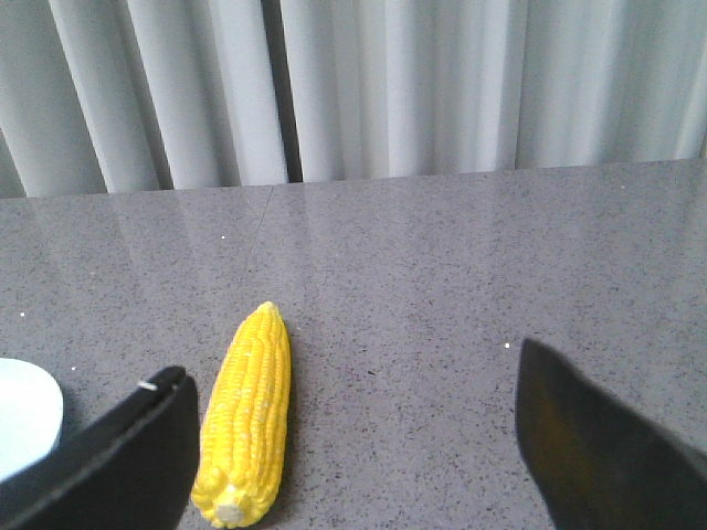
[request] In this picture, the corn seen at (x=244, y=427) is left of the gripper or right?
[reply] left
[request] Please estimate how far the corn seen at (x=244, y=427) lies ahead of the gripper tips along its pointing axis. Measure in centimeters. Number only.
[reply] 15.0
